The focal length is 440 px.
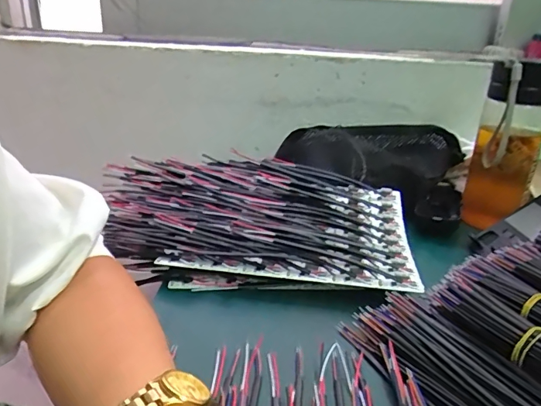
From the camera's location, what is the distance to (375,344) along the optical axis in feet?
1.09

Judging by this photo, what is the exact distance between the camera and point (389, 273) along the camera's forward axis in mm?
397

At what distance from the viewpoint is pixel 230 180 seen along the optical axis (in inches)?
22.08

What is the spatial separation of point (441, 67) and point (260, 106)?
0.877 feet

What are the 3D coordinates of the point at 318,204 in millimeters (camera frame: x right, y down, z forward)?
(56, 2, 517)

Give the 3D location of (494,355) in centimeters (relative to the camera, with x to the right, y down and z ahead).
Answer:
(15.6, 10.6, 30.8)

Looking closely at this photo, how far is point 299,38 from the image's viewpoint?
2.352ft

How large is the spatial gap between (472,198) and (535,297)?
1.119ft

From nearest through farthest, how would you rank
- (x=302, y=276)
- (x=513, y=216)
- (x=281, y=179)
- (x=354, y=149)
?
(x=302, y=276)
(x=513, y=216)
(x=281, y=179)
(x=354, y=149)

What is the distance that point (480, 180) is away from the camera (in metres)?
0.60

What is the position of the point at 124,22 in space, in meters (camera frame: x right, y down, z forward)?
(-0.256, -0.316, 0.774)

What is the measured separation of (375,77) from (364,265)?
38.6 centimetres

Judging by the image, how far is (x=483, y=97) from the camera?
56.5 centimetres

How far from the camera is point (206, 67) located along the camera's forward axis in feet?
2.26

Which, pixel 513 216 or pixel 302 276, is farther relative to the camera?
pixel 513 216

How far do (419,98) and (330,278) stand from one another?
0.41 metres

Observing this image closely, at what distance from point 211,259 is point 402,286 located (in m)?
0.17

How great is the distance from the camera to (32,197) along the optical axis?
295mm

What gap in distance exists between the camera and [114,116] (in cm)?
71.4

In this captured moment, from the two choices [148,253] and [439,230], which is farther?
[439,230]

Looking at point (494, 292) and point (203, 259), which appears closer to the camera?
point (494, 292)

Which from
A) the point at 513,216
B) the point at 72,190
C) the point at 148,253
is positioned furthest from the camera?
the point at 513,216

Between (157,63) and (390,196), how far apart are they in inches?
16.22
